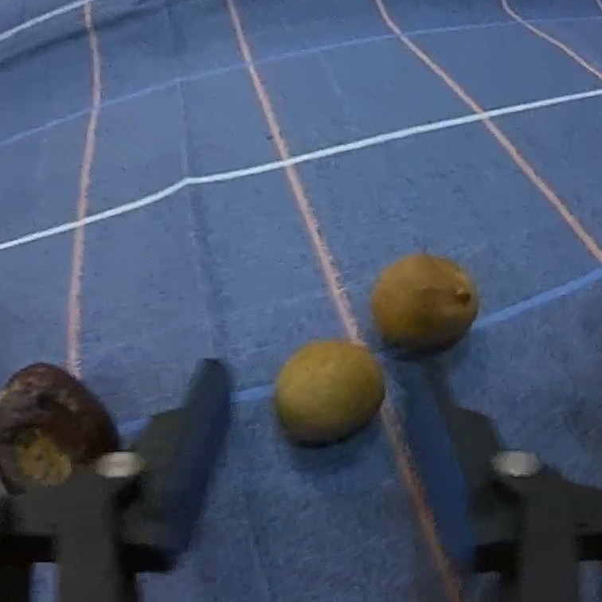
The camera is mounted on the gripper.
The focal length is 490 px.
**Question:** Which has fewer pixel columns between it and the image's right edge: the brownish-green fruit @ [329, 388] or the dark round fruit @ [50, 424]?
**Answer:** the brownish-green fruit

**Question:** Seen by the camera, which item is not farther right, the dark round fruit @ [50, 424] or the brownish-green fruit @ [329, 388]?
**Answer:** the dark round fruit

